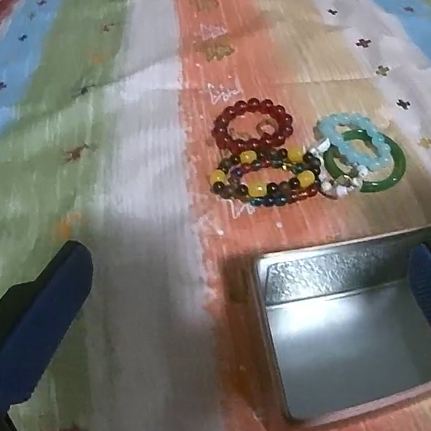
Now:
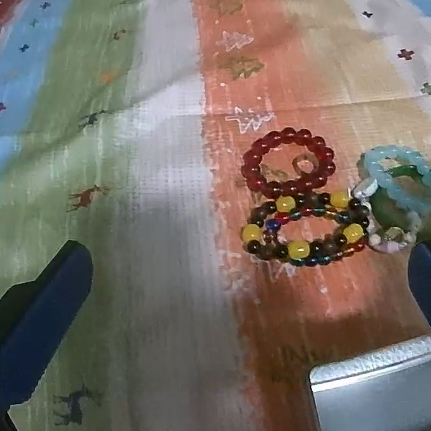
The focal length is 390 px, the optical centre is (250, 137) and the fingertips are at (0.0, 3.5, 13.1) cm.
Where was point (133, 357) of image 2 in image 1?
[109, 280]
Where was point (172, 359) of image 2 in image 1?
[144, 280]
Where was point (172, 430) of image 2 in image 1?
[140, 342]
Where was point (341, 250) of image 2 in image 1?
[295, 193]
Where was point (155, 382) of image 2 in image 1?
[128, 300]
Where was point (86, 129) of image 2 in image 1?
[78, 98]
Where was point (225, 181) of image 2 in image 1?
[196, 140]
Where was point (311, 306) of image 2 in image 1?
[268, 238]
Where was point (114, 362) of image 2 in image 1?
[93, 285]
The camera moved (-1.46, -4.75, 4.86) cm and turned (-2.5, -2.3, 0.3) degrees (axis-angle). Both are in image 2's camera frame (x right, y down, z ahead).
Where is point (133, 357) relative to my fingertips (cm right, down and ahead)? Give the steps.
Same point in image 1: (109, 280)
Lens distortion: too large to triangulate
Estimated depth ≈ 20.2 cm
Right of the camera ≈ -7.2 cm
Down from the camera ≈ 13.4 cm
Offset = (right, down, depth) − fingertips = (-7.2, 13.4, 20.2) − (0.0, 3.5, 13.1) = (-7.2, 9.9, 7.1) cm
Between the fingers? no
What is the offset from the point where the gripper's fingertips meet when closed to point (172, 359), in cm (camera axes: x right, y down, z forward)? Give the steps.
Same point in image 1: (144, 280)
Lens distortion: too large to triangulate
Estimated depth ≈ 20.4 cm
Right of the camera ≈ -4.7 cm
Down from the camera ≈ 13.4 cm
Offset = (right, down, depth) − fingertips = (-4.7, 13.4, 20.4) − (0.0, 3.5, 13.1) = (-4.7, 9.9, 7.3) cm
Between the fingers? no
